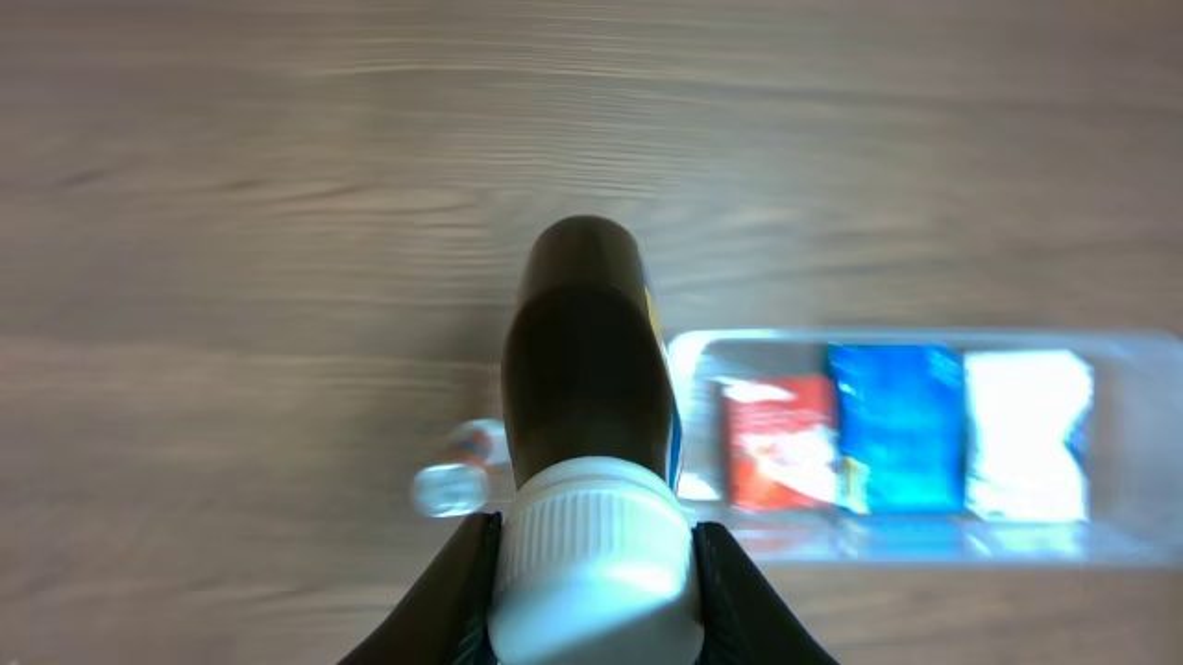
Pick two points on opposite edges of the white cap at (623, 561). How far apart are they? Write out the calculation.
Physical size ≈ 2.6 cm
Edge pixels: (500, 561), (694, 561)
Size in pixels = 694 - 500 = 194 px
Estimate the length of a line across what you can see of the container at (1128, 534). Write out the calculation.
Physical size ≈ 17.5 cm
Edge pixels: (925, 562), (927, 330)
Size in pixels = √((927 - 925)² + (562 - 330)²) = 232 px
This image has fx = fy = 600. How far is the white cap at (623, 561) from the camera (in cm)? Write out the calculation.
Depth = focal length · physical size / size in pixels = 600 · 2.6 / 194 = 8.0 cm
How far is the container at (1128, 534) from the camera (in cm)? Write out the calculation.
Depth = focal length · physical size / size in pixels = 600 · 17.5 / 232 = 45.3 cm
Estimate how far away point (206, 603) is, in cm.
41.5
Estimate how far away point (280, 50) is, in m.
0.421
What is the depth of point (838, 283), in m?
0.444
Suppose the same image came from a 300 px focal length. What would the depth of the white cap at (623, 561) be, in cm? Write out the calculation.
Depth = focal length · physical size / size in pixels = 300 · 2.6 / 194 = 4.0 cm
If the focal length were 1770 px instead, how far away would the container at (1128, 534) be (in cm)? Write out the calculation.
Depth = focal length · physical size / size in pixels = 1770 · 17.5 / 232 = 133.5 cm
